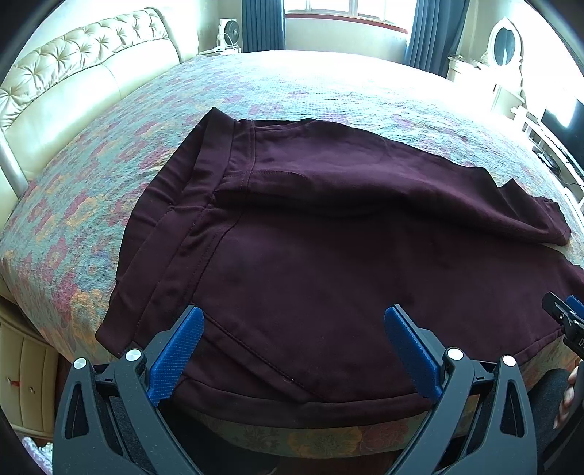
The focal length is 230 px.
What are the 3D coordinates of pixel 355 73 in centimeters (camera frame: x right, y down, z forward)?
(23.0, -63.5, 62.6)

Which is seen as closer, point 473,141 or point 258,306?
point 258,306

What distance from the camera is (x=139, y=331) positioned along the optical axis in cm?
14.9

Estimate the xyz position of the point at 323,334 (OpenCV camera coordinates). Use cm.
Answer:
(2.2, 6.5, 15.4)

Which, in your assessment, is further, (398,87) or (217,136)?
(398,87)

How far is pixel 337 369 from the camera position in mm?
139

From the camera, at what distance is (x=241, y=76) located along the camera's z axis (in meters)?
0.579

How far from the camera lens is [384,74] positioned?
674mm

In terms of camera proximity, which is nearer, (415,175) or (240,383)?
(240,383)

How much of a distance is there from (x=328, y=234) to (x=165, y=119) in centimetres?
47.8

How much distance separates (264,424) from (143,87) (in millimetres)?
1339

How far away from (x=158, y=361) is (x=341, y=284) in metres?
0.144

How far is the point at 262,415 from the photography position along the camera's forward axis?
12.2 centimetres

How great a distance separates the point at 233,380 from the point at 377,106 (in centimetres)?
54.8

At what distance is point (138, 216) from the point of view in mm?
210

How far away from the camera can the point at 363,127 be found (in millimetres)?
340

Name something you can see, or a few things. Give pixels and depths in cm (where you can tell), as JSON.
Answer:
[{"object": "fan", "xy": [228, 33]}, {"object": "floral quilt", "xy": [109, 175], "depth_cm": 28.8}, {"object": "cream tufted headboard", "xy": [73, 73]}]

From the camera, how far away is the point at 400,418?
11.6 cm
